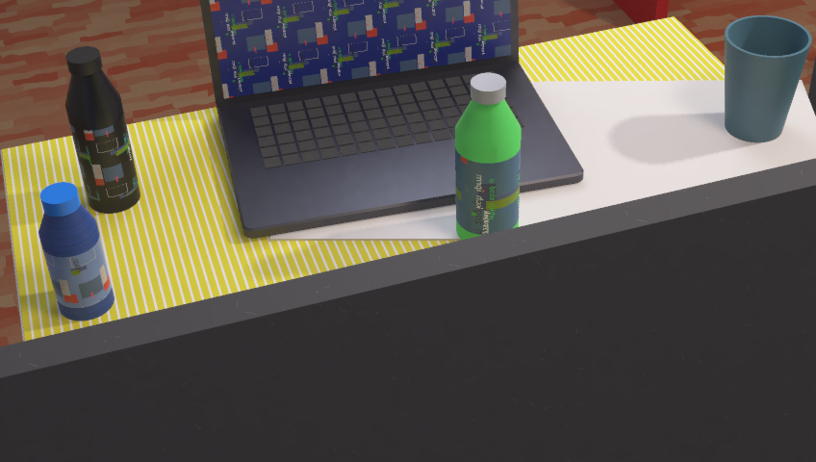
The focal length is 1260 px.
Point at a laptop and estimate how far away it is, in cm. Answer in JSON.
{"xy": [363, 105], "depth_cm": 131.1}
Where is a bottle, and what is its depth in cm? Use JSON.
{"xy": [74, 254], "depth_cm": 104.1}
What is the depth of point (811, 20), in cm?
311.8
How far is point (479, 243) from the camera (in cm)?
59.8
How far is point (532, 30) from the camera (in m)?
3.128
